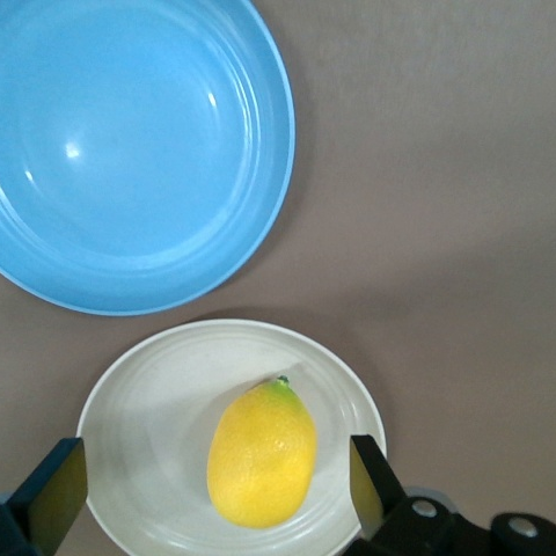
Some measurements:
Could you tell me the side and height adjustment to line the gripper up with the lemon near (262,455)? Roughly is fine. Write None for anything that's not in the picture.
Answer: 2 centimetres right, 5 centimetres down
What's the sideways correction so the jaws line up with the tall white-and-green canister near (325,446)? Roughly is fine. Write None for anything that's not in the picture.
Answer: None
